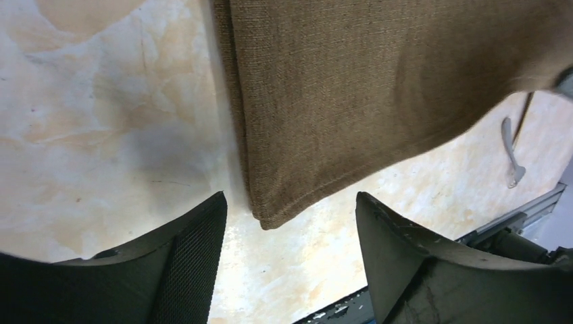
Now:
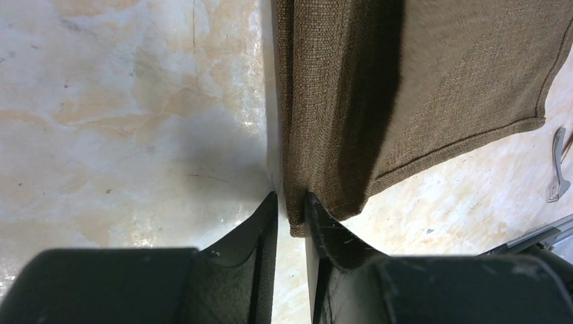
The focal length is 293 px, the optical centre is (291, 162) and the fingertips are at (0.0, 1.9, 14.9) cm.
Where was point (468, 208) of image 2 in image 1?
[430, 198]
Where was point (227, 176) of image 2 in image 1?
[188, 180]
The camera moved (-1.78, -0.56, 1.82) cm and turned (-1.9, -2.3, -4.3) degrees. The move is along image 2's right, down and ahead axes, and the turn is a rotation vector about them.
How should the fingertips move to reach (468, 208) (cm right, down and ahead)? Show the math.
Same point in image 1: (430, 198)
Lens distortion: small
With the camera's turn undone = (430, 198) rotated by (1.9, 2.3, 4.3) degrees = (441, 200)
Parallax in x = 441 − 468 = -27 px
Pixels from centre = 441 − 291 = 150 px
Depth = (focal length × move right − pixels from centre × move ahead) / parallax = (293 × (-1.78) − 150 × 1.82) / (-27) = (-521.54 − 273) / (-27) = -794.54 / (-27) = 29.4 cm
Right of the camera ≈ 18.0 cm
Down from the camera ≈ 4.8 cm
Offset = (right, down, depth) − fingertips = (18.0, 4.8, 29.4) − (0.0, 1.9, 14.9) = (18.0, 2.9, 14.5) cm
Would the fingertips close on that exact spot? no
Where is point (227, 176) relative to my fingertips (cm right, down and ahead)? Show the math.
Same point in image 1: (188, 180)
Lens distortion: small
With the camera's turn undone = (188, 180) rotated by (1.9, 2.3, 4.3) degrees = (200, 163)
Parallax in x = 200 − 227 = -27 px
Pixels from centre = 200 − 291 = -91 px
Depth = (focal length × move right − pixels from centre × move ahead) / parallax = (293 × (-1.78) − (-91) × 1.82) / (-27) = (-521.54 − (-165.62)) / (-27) = -355.92 / (-27) = 13.2 cm
Right of the camera = (x − centre x) × depth / focal length = (227 − 291) × 13.2 / 293 = -2.9 cm
Down from the camera = (y − centre y) × depth / focal length = (176 − 162) × 13.2 / 293 = 0.6 cm
Offset = (right, down, depth) − fingertips = (-2.9, 0.6, 13.2) − (0.0, 1.9, 14.9) = (-2.9, -1.3, -1.7) cm
Would the fingertips close on that exact spot? no
